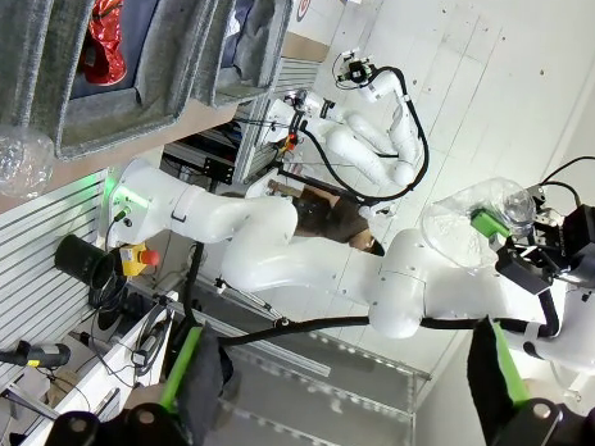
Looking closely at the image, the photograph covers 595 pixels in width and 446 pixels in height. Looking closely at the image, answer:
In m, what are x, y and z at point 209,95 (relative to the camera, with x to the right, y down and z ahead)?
(-0.143, -0.206, 0.724)

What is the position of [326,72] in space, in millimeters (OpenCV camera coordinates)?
(209, -1117, 3322)

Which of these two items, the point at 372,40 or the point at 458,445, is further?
the point at 372,40

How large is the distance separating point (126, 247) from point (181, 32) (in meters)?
0.619

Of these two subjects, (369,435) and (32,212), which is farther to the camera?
(369,435)

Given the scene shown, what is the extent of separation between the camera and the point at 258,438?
3.161 meters

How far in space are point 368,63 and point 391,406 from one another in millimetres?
3158

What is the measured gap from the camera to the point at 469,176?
353.0 centimetres

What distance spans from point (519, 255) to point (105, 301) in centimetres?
98.9

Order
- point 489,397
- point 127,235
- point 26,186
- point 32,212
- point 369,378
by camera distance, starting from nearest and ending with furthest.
point 489,397 < point 26,186 < point 32,212 < point 127,235 < point 369,378

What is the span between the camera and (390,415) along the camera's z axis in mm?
3774

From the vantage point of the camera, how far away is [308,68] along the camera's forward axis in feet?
8.389

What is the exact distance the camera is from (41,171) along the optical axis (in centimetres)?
31.3

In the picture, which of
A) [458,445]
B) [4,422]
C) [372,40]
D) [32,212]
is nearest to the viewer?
[32,212]

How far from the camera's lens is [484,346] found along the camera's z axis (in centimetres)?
12.5

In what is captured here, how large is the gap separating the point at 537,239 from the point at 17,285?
83.0 cm

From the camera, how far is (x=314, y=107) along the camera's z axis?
7.839 feet

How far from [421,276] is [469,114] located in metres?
2.974

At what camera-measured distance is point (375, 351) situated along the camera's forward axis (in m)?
4.439

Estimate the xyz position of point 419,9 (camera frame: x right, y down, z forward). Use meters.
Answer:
(0.930, -1.640, 3.226)

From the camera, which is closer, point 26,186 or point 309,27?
point 26,186

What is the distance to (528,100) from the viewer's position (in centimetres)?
324.0

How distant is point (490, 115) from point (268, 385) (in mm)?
2833
